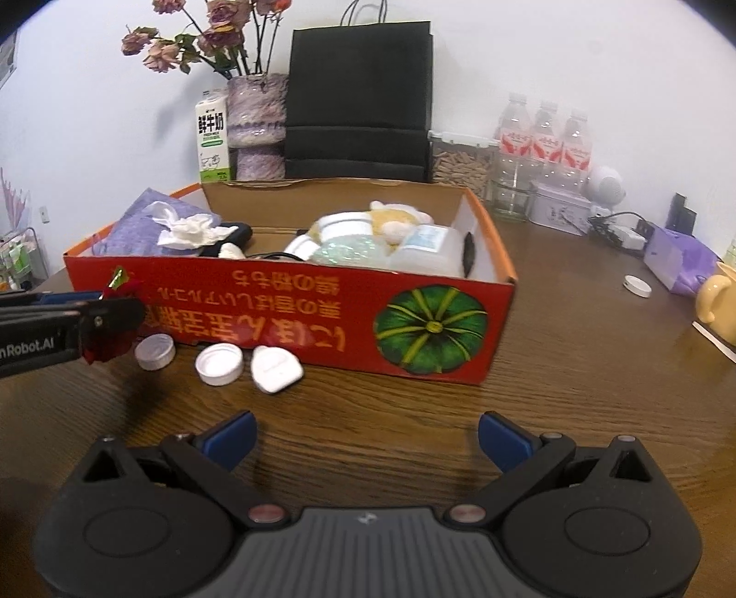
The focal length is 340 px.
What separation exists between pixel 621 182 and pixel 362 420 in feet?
2.14

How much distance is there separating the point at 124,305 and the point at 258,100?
21.67 inches

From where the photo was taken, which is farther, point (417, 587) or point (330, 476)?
point (330, 476)

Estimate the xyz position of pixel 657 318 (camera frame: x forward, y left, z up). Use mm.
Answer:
(282, -323, 16)

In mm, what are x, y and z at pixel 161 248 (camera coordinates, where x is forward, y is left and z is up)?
(264, 189, 76)

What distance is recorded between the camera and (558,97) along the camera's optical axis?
465mm

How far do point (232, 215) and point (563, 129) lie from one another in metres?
0.60

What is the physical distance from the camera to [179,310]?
0.20 m

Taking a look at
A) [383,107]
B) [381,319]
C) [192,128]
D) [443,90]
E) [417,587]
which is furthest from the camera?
[192,128]

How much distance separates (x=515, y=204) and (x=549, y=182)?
0.10 m

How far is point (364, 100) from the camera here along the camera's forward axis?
0.48m

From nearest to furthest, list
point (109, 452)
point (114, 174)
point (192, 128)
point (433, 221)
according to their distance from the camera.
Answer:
point (109, 452) < point (433, 221) < point (192, 128) < point (114, 174)

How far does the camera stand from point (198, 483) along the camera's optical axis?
2.44 inches

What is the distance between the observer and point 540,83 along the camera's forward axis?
461 mm

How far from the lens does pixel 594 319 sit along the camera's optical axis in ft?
0.88

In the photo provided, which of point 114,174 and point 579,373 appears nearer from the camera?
point 579,373

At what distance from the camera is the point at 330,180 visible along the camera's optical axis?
14.00 inches

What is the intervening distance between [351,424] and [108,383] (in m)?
0.17

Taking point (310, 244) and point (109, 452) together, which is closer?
point (109, 452)

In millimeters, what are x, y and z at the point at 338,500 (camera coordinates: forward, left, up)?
(140, 14, -76)

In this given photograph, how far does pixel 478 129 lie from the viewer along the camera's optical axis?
55.5 centimetres

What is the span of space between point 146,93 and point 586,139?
3.530 ft

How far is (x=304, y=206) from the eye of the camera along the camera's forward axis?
1.246ft
